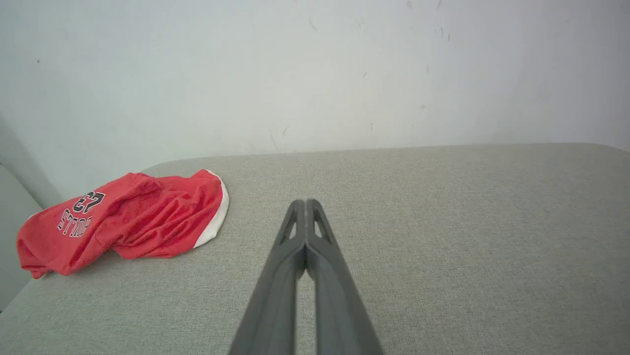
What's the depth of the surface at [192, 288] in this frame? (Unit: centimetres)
It's roughly 25.4 centimetres from the lens.
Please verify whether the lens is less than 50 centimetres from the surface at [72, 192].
no
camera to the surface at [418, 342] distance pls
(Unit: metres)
Around 0.204 metres.
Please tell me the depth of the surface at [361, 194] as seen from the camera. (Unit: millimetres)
It's 355 millimetres away.
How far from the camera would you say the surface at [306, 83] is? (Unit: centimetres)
I'd say 57.2 centimetres.
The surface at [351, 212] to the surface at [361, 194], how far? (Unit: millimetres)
45 millimetres or so.
